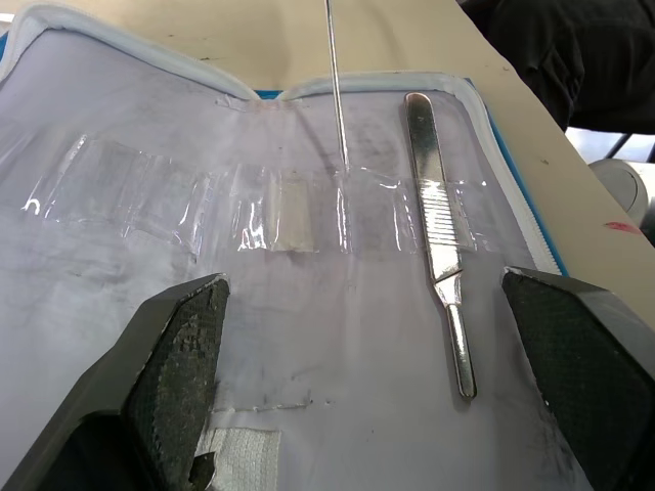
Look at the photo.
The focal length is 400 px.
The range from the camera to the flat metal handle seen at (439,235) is 115 mm.
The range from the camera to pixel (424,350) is 92 mm.
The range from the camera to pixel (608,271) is 113 mm.
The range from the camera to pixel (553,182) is 138 mm.
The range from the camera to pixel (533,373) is 88 mm.
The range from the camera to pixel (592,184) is 139 mm.
